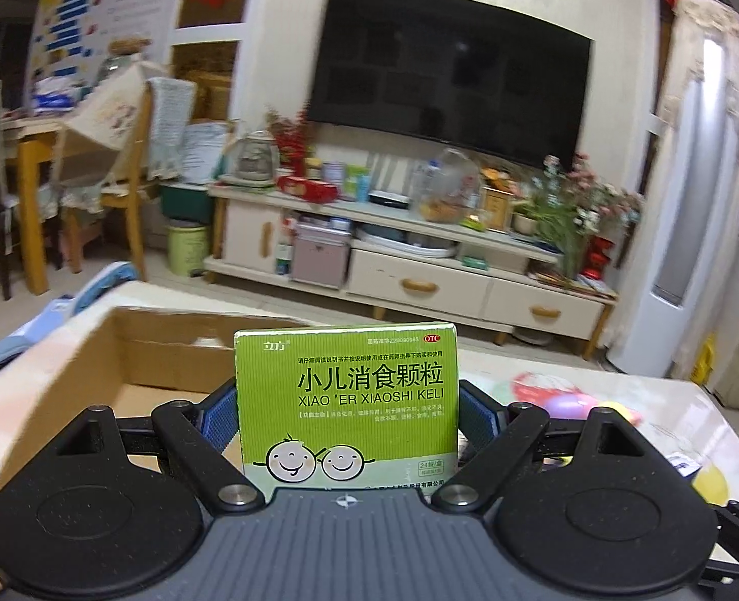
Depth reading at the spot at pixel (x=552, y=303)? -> 1.3 m
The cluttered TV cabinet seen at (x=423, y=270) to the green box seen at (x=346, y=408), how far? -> 1.2 m
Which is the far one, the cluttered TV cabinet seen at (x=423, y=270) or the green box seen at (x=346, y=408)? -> the cluttered TV cabinet
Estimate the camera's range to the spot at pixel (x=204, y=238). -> 1.4 m
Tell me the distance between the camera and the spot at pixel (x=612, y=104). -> 1.3 m
